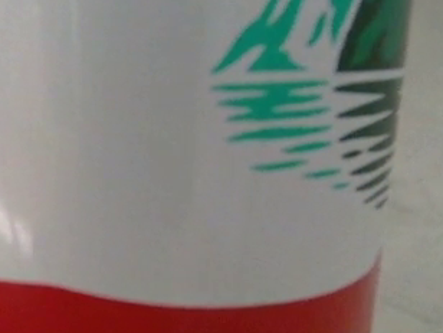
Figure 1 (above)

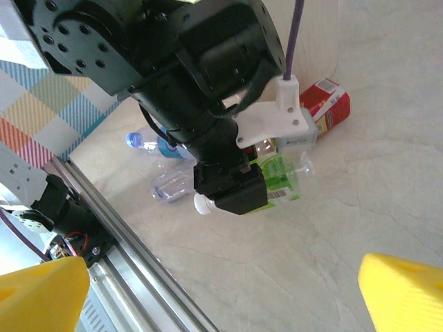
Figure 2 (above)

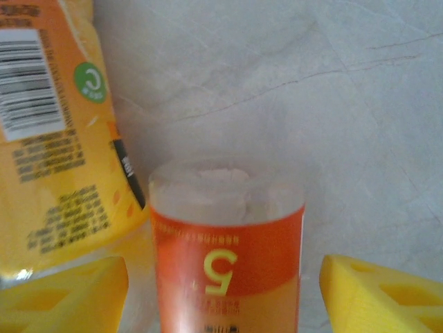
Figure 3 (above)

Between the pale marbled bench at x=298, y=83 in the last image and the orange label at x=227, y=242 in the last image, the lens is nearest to the orange label.
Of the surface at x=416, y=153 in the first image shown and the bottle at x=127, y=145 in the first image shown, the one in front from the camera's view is the bottle at x=127, y=145 in the first image shown.
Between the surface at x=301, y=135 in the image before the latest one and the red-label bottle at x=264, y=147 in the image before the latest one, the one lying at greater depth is the red-label bottle at x=264, y=147 in the image before the latest one.
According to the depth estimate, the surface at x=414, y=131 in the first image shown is 33.4 cm from the camera.
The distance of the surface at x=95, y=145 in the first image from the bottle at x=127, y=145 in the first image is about 0.3 cm.
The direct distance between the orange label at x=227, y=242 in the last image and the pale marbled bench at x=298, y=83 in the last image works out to 8.7 cm.
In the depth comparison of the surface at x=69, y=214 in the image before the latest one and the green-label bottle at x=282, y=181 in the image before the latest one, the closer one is the green-label bottle at x=282, y=181 in the image before the latest one.
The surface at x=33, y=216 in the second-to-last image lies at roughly 43.4 cm from the camera.
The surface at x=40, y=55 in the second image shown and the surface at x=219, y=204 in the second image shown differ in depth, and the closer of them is the surface at x=40, y=55 in the second image shown.
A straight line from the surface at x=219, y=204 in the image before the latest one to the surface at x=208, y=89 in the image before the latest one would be 13.3 cm long.
